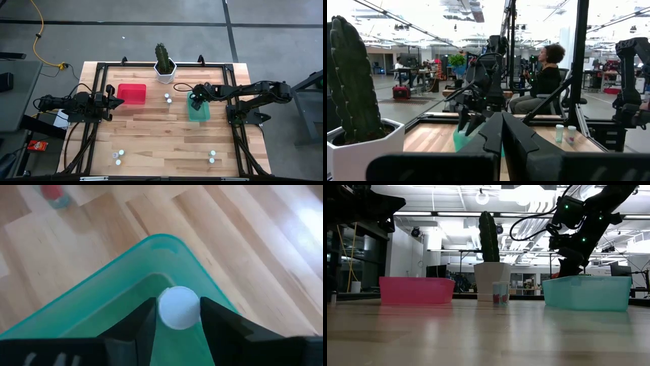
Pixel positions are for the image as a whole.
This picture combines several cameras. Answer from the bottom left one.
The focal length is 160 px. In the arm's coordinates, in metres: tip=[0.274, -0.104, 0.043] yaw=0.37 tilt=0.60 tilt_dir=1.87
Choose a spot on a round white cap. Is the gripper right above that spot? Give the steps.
Round white cap: pixel (178, 308)
Where the gripper would land: (181, 303)
Gap right in the image ≈ -0.004 m
Gap up in the image ≈ -0.004 m
Image right, in the arm's axes = (cos(yaw), sin(yaw)) = (cos(0.37), sin(0.37)) = (0.932, 0.362)
Image up, in the arm's axes = (-sin(yaw), cos(yaw)) = (-0.362, 0.932)
Move = gap right * image right + gap up * image up = -0.004 * (0.932, 0.362) + (-0.004) * (-0.362, 0.932) = (-0.002, -0.005) m
New position = tip + move = (0.274, -0.104) + (-0.002, -0.005) = (0.272, -0.109) m
Length of the move = sqrt((-0.002)^2 + (-0.005)^2) = 0.005 m
Lined up (within 0.02 m)? 0.005 < 0.02, so yes
